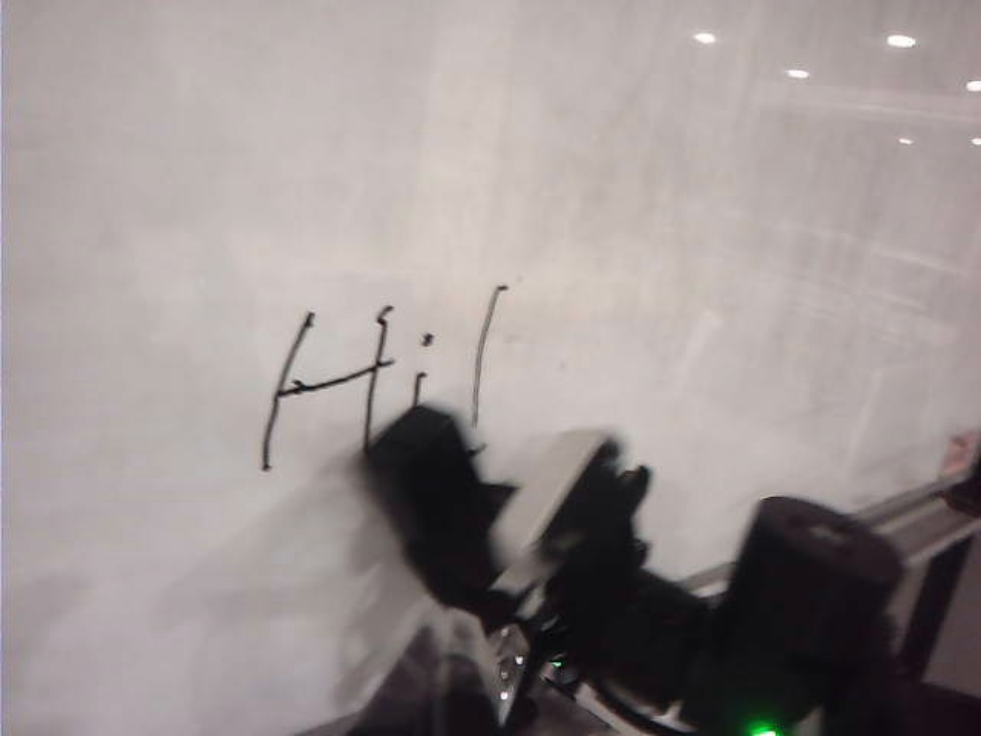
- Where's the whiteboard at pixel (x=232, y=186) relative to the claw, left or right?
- Should be left.
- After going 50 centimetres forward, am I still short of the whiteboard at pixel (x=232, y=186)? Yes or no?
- No.
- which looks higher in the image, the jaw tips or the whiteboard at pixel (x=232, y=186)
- The whiteboard at pixel (x=232, y=186) is higher in the image.
